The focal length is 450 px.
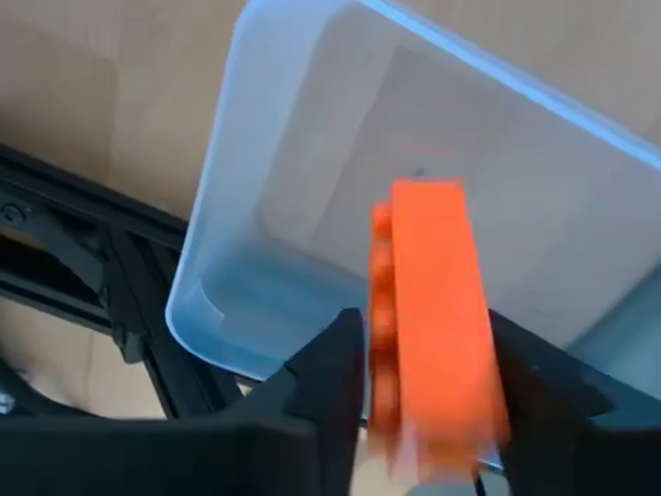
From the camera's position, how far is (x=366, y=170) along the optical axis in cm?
18.7

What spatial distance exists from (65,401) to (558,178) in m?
0.345

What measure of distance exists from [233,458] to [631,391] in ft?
0.186

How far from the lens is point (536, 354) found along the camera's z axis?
74 mm

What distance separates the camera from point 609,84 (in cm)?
15.3

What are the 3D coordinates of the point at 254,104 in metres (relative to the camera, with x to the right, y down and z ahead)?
(-0.029, -0.055, 0.173)

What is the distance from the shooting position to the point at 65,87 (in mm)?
190

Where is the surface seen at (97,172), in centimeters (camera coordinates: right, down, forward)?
(-10.4, -3.4, 21.0)

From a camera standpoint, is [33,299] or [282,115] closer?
[282,115]

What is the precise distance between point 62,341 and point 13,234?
0.262 ft

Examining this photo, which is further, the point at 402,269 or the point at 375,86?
the point at 375,86

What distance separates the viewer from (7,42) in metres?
0.183

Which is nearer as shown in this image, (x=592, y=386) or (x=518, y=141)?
(x=592, y=386)

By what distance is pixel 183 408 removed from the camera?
0.151 m

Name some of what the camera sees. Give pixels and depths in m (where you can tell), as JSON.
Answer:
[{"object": "clear tray", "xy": [339, 207]}, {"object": "red-orange block", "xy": [435, 298], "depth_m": 0.085}]

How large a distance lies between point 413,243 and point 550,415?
44 millimetres

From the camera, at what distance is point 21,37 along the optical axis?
181 millimetres

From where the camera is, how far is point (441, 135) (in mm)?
173
